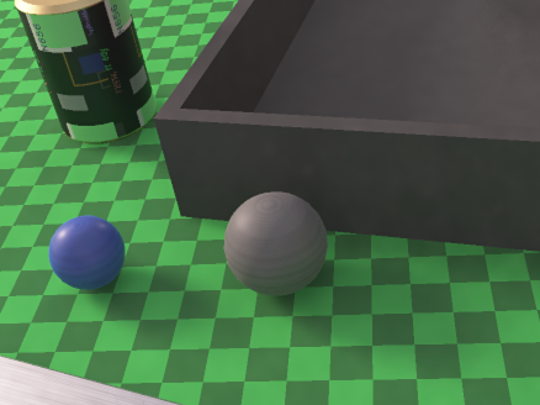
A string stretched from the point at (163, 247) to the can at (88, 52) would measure 15 cm.
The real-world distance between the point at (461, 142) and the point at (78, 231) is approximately 21 cm.
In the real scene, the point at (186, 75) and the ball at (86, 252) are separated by 13 cm, point to point.
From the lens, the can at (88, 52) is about 51 cm away.
